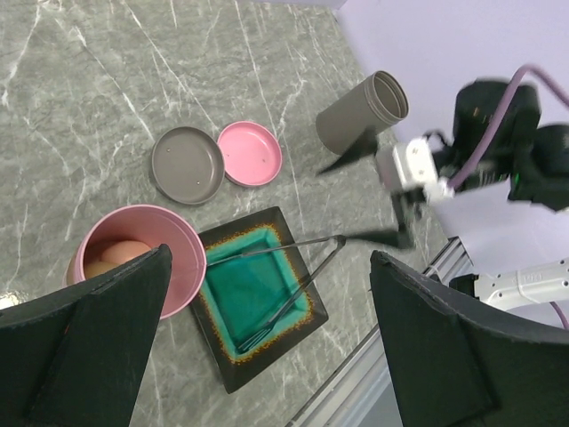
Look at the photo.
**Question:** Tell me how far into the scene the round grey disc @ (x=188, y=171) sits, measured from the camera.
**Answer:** 523 mm.

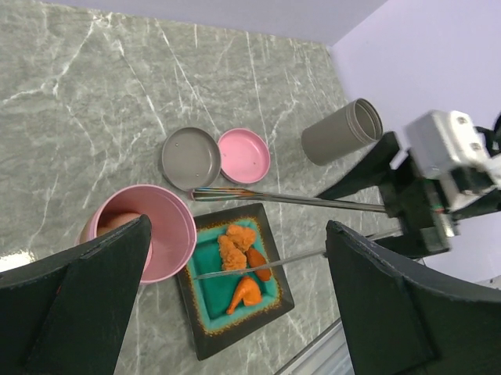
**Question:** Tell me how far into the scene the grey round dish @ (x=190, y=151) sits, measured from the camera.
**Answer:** 539 mm.

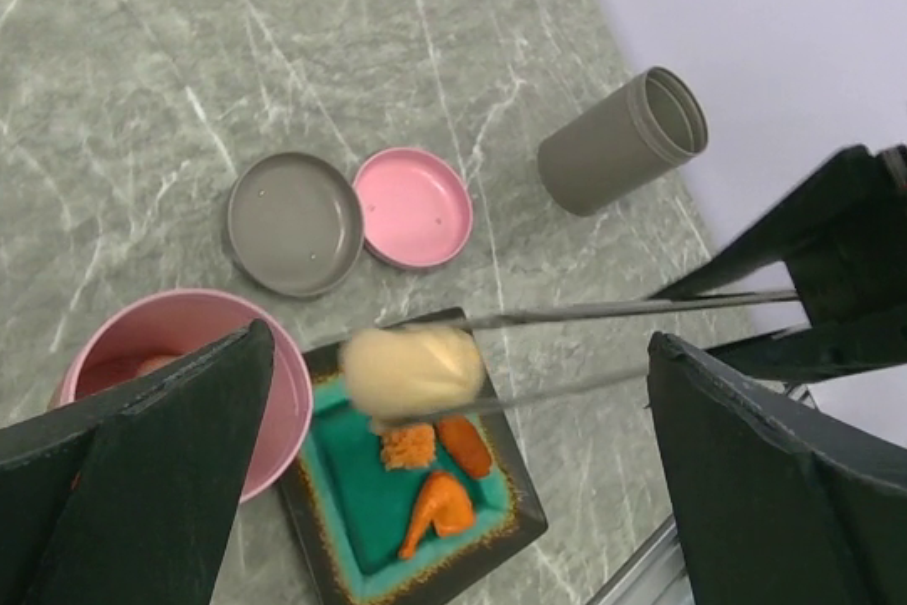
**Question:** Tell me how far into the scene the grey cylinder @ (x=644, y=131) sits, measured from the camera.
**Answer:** 636 mm.

